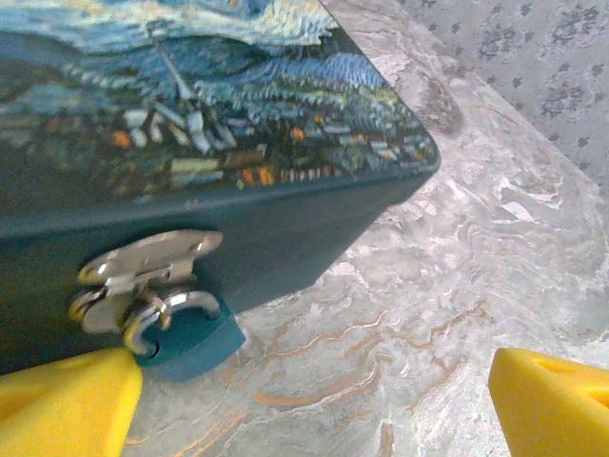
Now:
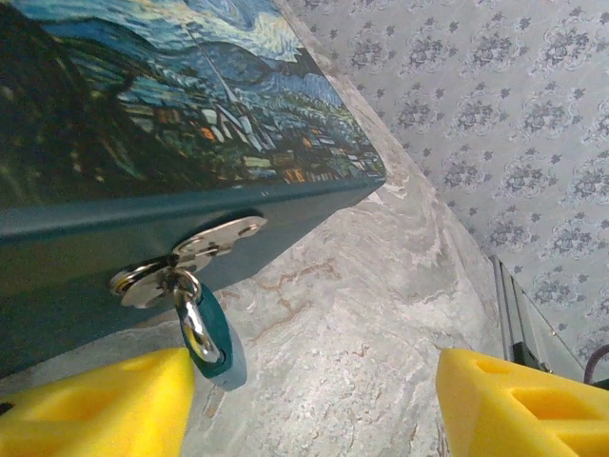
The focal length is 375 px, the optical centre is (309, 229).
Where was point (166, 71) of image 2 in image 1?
moved
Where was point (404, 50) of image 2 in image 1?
[545, 28]
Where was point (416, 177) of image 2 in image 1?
[571, 176]
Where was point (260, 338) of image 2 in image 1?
[417, 405]
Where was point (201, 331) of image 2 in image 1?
moved
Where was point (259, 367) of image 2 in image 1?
[419, 440]
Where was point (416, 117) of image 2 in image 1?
[565, 103]
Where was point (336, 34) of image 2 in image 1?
[459, 27]
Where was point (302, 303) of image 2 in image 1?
[456, 359]
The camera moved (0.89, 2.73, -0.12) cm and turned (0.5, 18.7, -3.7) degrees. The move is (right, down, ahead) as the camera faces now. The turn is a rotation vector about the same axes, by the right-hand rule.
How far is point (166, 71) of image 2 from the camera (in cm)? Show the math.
Same point in image 1: it moved, so can't triangulate
Estimated depth ≈ 7.5 cm
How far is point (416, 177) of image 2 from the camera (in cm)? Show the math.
Same point in image 1: (571, 176)
Lens distortion: small
With the camera's turn undone = (571, 176) rotated by (-0.5, -18.7, 3.7) degrees = (420, 198)
Parallax in y = 198 − 177 = 21 px
Pixels from centre = 198 − 229 = -31 px
Depth = (focal length × move down − pixels from centre × move ahead) / parallax = (375 × 2.73 − (-31) × (-0.12)) / 21 = (1023.75 − 3.72) / 21 = 1020.03 / 21 = 48.6 cm
